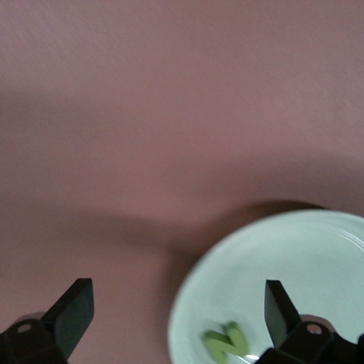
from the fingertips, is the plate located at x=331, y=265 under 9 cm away No
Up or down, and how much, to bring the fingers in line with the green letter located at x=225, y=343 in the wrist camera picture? Down 7.2 cm
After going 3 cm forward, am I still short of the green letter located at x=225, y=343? Yes
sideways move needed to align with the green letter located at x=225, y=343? Right 3.3 cm
